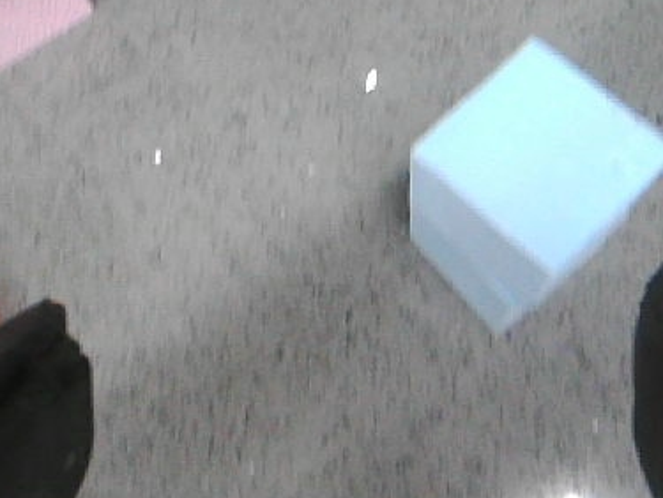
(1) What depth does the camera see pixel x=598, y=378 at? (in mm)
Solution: 363
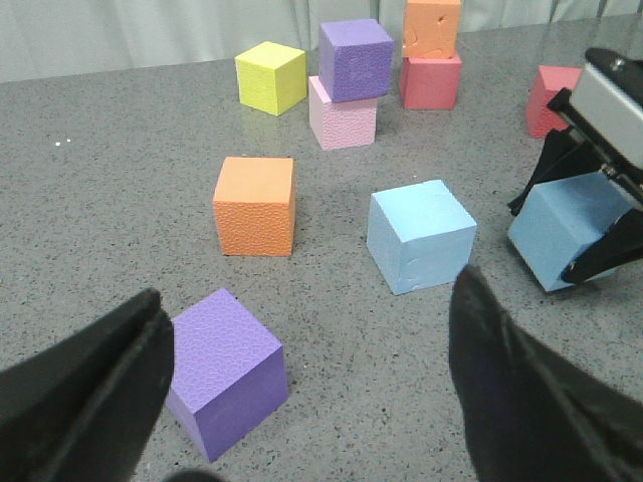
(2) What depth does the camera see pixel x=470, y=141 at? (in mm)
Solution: 553
